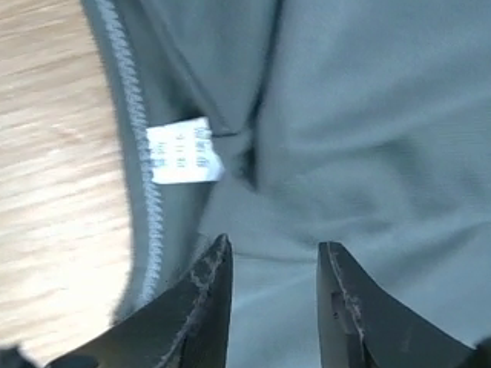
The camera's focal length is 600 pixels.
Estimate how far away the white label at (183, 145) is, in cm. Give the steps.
True size ≈ 2.2 cm
Endpoints: (180, 122), (189, 183)
Size in the image = √((189 - 180)² + (183 - 122)²) = 62 px
Distance = focal length · true size / size in the image = 600 · 2.2 / 62 = 21.3 cm
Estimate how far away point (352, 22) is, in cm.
18.4
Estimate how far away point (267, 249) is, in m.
0.219
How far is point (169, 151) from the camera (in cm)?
21.2
